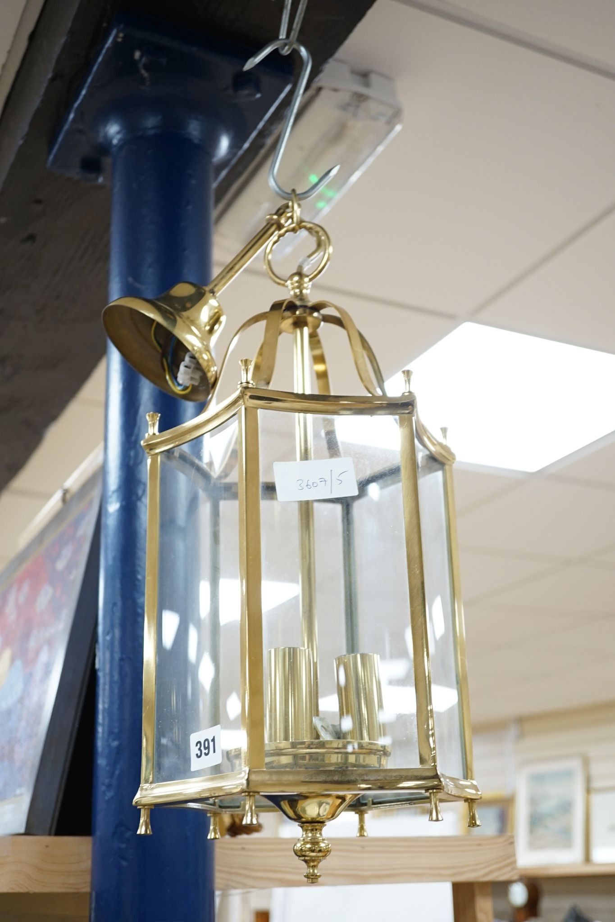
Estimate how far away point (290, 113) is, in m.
0.870
